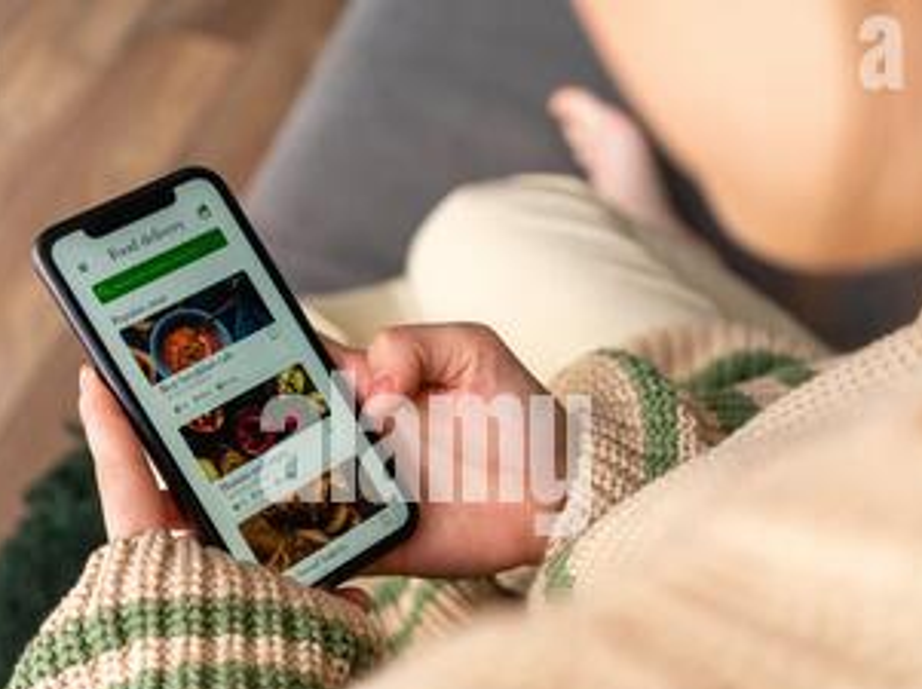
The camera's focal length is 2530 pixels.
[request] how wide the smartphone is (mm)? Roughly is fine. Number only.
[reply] 61
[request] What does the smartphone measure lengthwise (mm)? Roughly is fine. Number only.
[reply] 134
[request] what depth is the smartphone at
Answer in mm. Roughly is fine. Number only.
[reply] 760
